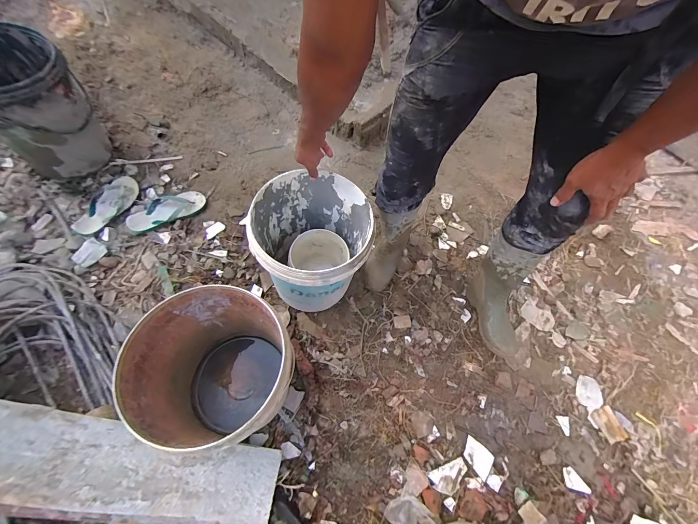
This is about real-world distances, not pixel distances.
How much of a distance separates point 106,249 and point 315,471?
959 mm

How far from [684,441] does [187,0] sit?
279.8 centimetres

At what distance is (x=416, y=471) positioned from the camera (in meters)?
0.827

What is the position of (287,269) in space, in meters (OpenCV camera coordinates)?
(-0.139, 0.016, 0.670)

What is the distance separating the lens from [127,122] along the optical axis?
131.3 centimetres

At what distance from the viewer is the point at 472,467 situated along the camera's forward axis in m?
0.845

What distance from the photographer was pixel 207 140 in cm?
127.9

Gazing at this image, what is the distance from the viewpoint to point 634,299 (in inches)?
42.30

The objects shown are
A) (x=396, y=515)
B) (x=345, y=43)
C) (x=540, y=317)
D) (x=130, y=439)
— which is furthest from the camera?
(x=540, y=317)

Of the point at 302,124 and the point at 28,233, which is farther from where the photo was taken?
the point at 28,233

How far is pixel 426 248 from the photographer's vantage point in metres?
1.121

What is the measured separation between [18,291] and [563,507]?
164.7 centimetres

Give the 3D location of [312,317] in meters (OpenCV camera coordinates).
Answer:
(-0.121, 0.185, 0.991)

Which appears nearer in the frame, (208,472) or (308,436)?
(208,472)

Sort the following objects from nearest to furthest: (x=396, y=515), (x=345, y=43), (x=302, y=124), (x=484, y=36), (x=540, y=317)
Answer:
(x=345, y=43), (x=484, y=36), (x=302, y=124), (x=396, y=515), (x=540, y=317)

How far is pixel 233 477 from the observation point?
70.2 cm

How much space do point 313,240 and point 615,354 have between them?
1070 millimetres

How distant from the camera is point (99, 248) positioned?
0.990 m

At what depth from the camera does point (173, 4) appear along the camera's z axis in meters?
1.685

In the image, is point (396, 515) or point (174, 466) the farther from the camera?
point (396, 515)

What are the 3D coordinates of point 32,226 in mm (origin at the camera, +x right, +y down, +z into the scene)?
(-1074, -121, 1018)

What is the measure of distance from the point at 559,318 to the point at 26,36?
2130 millimetres

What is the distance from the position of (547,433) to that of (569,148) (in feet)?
2.724
